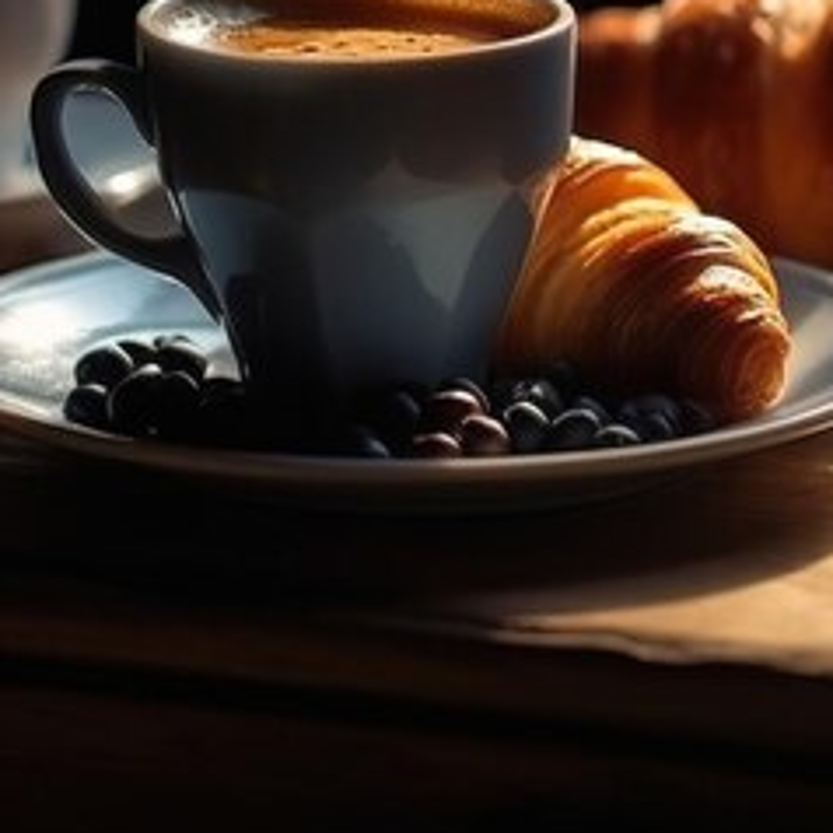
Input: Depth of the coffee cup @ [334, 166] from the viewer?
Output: 93.9 cm
